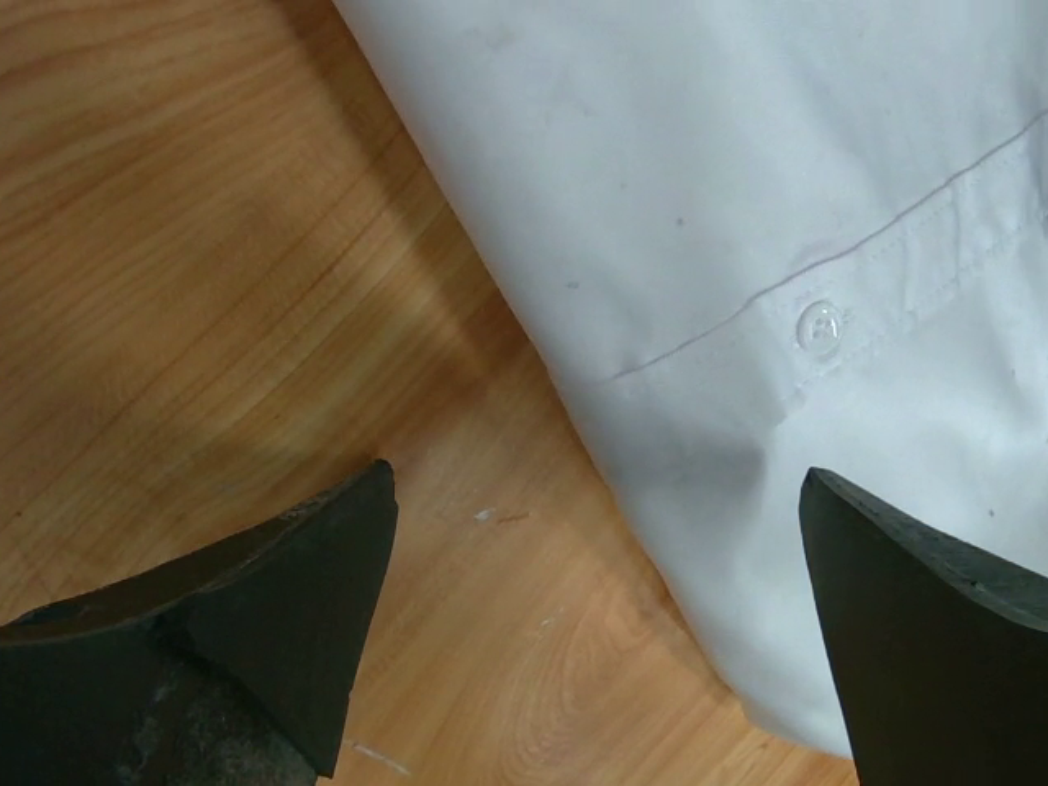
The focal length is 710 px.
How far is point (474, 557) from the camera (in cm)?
16.9
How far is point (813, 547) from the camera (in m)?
0.141
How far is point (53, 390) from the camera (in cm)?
12.0
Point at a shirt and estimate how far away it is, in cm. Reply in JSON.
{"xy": [757, 180], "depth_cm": 13.6}
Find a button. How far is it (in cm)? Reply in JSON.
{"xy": [819, 323], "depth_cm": 15.7}
